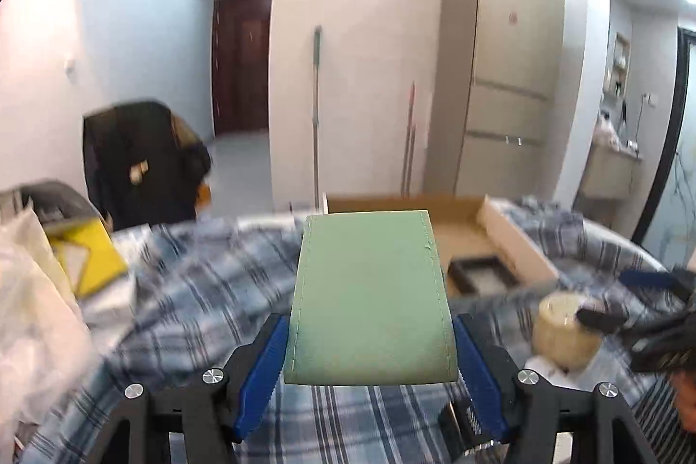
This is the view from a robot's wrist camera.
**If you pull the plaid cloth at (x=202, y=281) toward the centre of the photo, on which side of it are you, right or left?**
Right.

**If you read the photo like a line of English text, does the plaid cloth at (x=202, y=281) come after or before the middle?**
Before.

